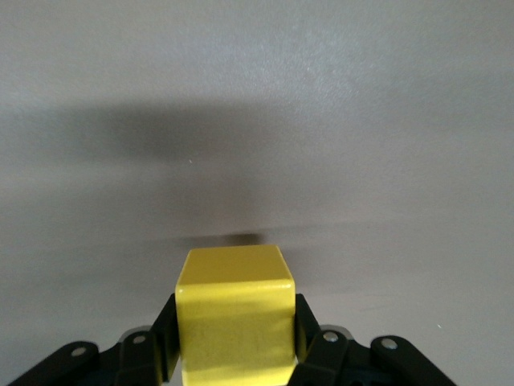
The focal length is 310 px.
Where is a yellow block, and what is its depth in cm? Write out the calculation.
Pixel: (234, 291)
Opposite edges: (177, 315), (293, 315)
Apparent span = 293 - 177 = 116 px
True span ≈ 4.8 cm
Distance from the camera = focal length × true span / apparent span = 310 × 4.8 / 116 = 12.8 cm
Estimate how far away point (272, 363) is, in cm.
13.1
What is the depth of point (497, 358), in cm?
23.4
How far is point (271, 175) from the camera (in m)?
0.183
